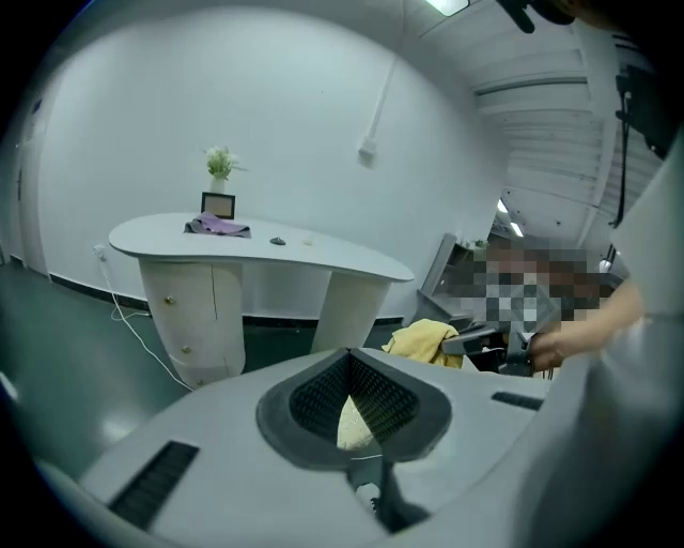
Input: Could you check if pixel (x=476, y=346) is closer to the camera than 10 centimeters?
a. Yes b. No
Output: b
